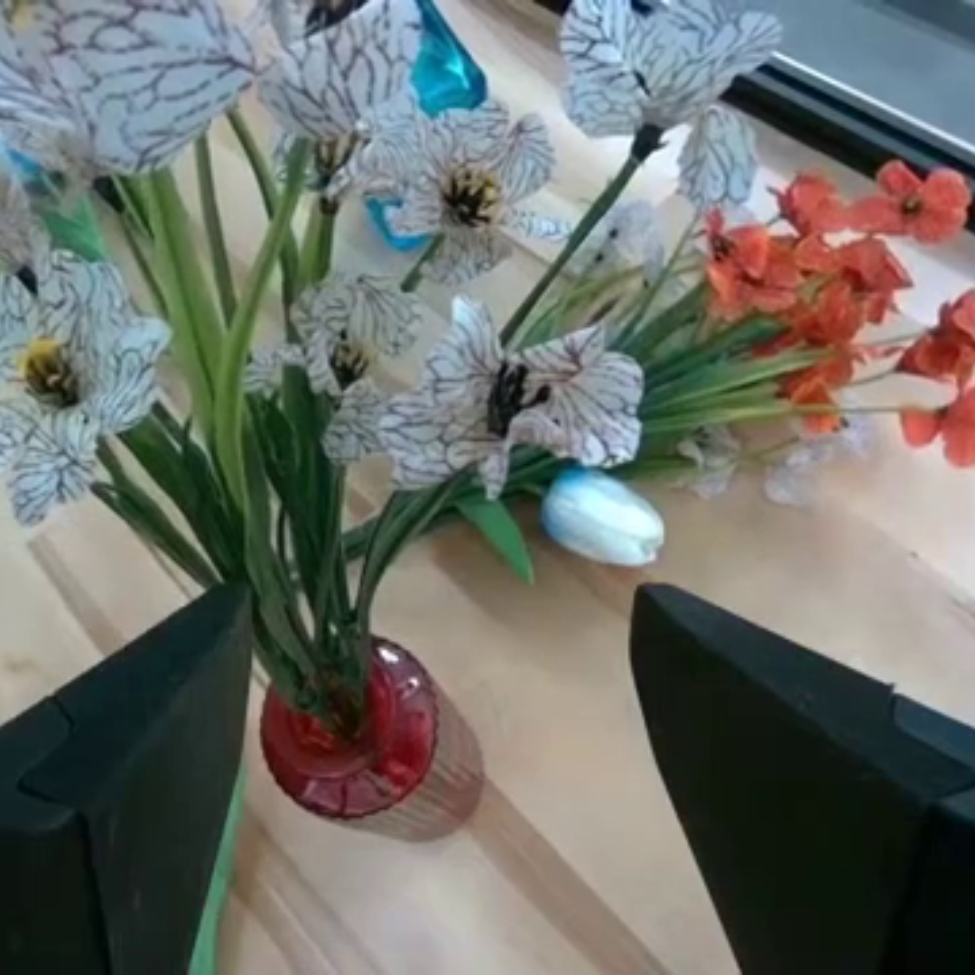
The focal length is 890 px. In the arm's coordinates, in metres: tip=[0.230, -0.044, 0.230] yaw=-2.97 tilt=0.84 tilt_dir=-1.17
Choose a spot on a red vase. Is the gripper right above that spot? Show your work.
Red vase: at (350, 746)
Spot straight below the gripper: (571, 809)
Error right in the image ≈ -0.051 m
Error up in the image ≈ 0.007 m
Image right, in the arm's axes = (cos(yaw), sin(yaw)) = (cos(-2.97), sin(-2.97)) = (-0.985, -0.171)
Image up, in the arm's axes = (-sin(yaw), cos(yaw)) = (0.171, -0.985)
Move = error right * image right + error up * image up = -0.051 * (-0.985, -0.171) + 0.007 * (0.171, -0.985) = (0.051, 0.002) m
Goal = tip + move = (0.230, -0.044) + (0.051, 0.002) = (0.281, -0.042) m
Length of the move = sqrt(0.051^2 + 0.002^2) = 0.051 m
Lined up (within 0.02 m)? 0.051 >= 0.02, so no
